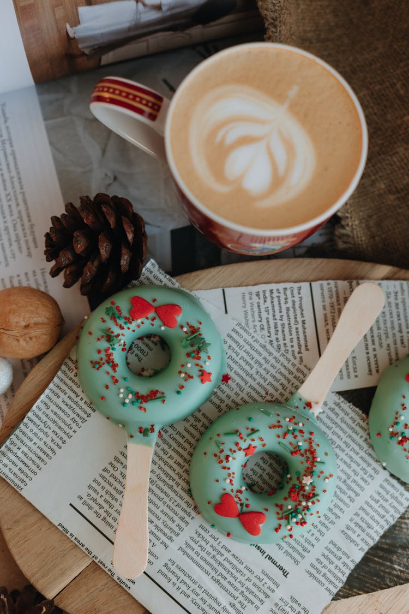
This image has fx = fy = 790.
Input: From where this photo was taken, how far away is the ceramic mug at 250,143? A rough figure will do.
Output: ~315 mm
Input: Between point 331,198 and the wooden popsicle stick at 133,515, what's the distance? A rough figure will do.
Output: ~170 mm
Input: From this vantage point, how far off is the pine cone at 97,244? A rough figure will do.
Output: ~371 mm
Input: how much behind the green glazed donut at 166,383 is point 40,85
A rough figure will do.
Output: ~62 mm
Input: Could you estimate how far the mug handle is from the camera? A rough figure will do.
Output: ~318 mm
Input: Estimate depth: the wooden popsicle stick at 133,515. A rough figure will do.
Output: ~362 mm
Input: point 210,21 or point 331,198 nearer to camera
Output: point 331,198
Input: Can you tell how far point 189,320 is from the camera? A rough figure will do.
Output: ~370 mm
